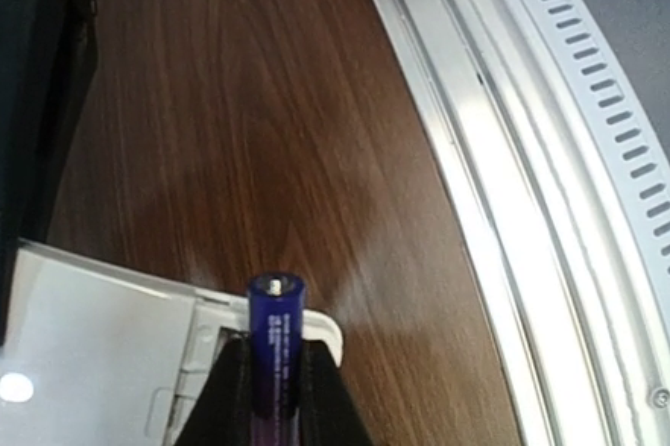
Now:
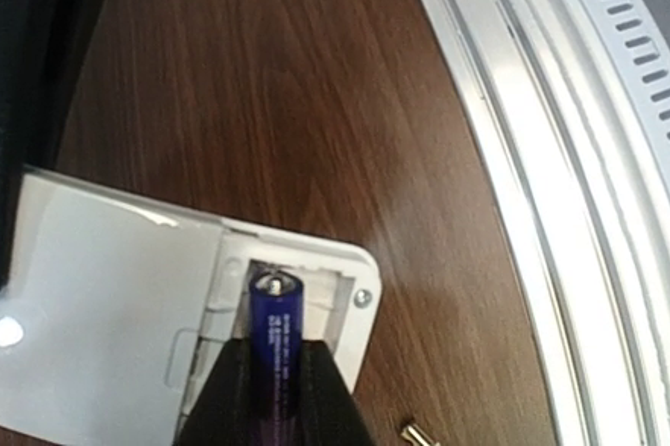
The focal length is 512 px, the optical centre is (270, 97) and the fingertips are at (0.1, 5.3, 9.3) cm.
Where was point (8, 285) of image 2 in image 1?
[4, 346]
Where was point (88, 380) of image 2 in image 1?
[78, 431]
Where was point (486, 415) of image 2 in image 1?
[458, 441]
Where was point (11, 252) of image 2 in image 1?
[7, 318]
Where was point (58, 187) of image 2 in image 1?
[48, 261]
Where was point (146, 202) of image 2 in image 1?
[127, 273]
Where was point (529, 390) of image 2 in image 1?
[499, 418]
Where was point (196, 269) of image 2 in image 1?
[172, 335]
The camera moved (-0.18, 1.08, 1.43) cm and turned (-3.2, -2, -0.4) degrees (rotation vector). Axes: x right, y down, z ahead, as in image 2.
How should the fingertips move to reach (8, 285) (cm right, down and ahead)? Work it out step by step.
Same point in image 1: (4, 346)
Lens distortion: too large to triangulate
Depth by eye: about 8.2 cm
Right of the camera: about -4.8 cm
Down from the camera: about 3.5 cm
From the fingertips = (right, down, depth) - fingertips = (-4.8, 3.5, 8.2) - (0.1, 5.3, 9.3) = (-4.9, -1.8, -1.1) cm
Between the fingers? no
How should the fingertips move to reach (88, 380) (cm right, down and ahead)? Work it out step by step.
Same point in image 1: (78, 431)
Lens distortion: too large to triangulate
Depth by eye: about 8.3 cm
Right of the camera: about -3.4 cm
Down from the camera: about 5.4 cm
From the fingertips = (right, down, depth) - fingertips = (-3.4, 5.4, 8.3) - (0.1, 5.3, 9.3) = (-3.5, 0.1, -1.0) cm
Between the fingers? maybe
